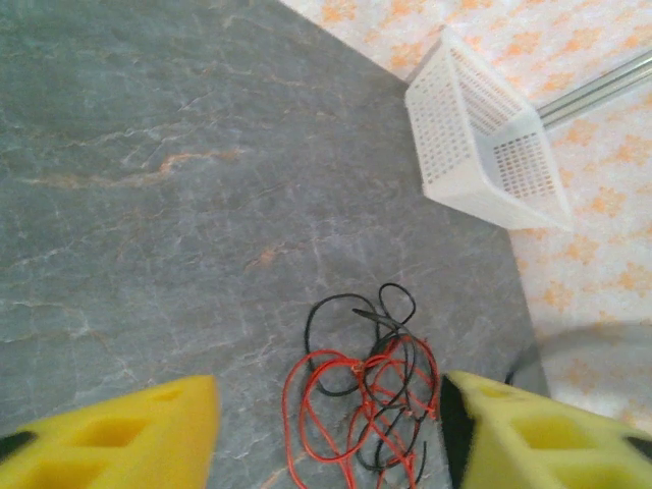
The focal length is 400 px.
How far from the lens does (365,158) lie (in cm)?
51.4

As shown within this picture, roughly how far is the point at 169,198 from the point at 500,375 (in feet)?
1.683

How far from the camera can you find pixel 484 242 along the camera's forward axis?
2.223ft

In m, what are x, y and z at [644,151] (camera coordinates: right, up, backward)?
(0.546, 0.159, -0.671)

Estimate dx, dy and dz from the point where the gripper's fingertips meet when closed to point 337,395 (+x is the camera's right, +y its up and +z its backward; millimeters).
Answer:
(14, -101, -268)

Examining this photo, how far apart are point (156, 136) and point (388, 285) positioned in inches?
10.42

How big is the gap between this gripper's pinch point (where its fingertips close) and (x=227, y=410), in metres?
0.230

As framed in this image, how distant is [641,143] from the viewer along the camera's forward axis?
67.5 centimetres

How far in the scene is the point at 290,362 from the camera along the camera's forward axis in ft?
1.131

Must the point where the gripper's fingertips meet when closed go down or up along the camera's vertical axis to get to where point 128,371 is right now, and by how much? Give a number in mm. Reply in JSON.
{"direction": "down", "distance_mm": 47}

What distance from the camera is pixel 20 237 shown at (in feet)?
0.793

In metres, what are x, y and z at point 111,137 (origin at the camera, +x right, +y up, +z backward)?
(-0.158, 0.082, -0.299)

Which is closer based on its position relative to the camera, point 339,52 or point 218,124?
point 218,124

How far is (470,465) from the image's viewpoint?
0.247 feet

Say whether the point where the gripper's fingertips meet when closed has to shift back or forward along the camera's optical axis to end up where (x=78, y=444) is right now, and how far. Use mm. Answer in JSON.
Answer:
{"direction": "back", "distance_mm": 26}

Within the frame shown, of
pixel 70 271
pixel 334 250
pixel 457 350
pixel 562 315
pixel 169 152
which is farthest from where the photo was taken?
pixel 562 315

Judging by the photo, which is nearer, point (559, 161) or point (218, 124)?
point (218, 124)

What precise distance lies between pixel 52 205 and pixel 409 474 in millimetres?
366

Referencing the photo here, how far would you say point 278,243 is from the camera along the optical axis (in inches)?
14.81

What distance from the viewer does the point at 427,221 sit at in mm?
572

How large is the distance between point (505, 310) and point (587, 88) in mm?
438

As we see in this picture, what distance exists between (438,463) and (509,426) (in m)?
0.429

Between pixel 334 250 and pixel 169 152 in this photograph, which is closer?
pixel 169 152

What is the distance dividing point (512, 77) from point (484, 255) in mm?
316

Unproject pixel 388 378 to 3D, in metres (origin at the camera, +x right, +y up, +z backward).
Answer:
(0.071, -0.139, -0.419)

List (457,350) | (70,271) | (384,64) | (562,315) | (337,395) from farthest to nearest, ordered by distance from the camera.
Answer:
(562,315)
(384,64)
(457,350)
(337,395)
(70,271)

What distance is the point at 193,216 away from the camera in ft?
1.066
